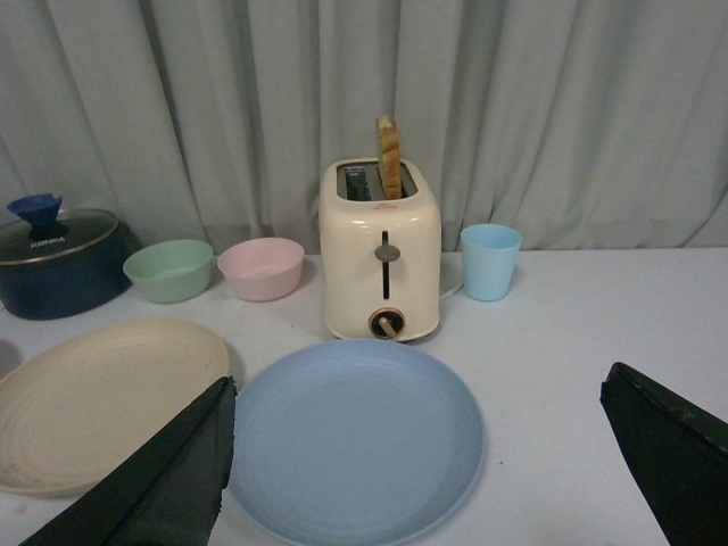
hmm, the blue plate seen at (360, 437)... left of my hand or right?
=> left
in gripper frame, up/down to the blue plate? Report lengths in cm. Round it. Just the number. Use signs: + is up.
=> -26
Can you tell me the distance from the gripper's fingers to the cream toaster? Report lengths in cm. Round it. Just the number.
=> 35
The blue plate: how far in front of the fingers, along the direction the hand points? Report lengths in cm. Round it. Just the number.
=> 21
